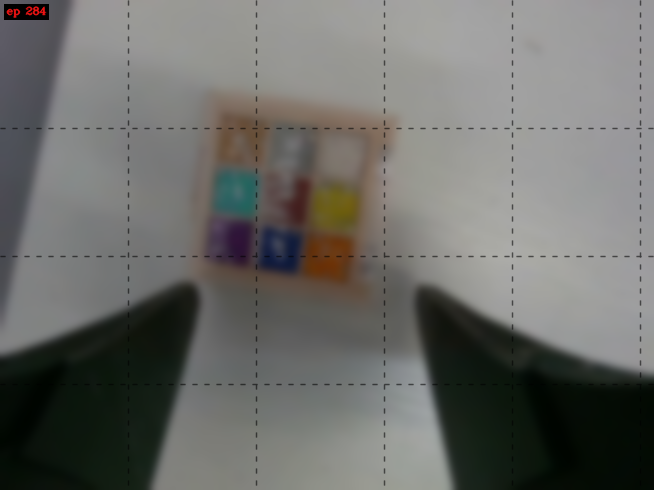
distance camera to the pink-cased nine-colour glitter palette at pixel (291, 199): 15.4 cm.
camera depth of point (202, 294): 16.3 cm.
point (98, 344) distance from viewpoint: 8.8 cm.
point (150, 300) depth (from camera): 12.2 cm.
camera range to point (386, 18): 14.8 cm.
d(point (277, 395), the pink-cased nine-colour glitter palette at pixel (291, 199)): 8.2 cm.
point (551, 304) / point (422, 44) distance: 11.2 cm.
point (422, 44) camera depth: 14.8 cm.
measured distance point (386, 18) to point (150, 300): 12.9 cm.
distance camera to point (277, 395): 16.7 cm.
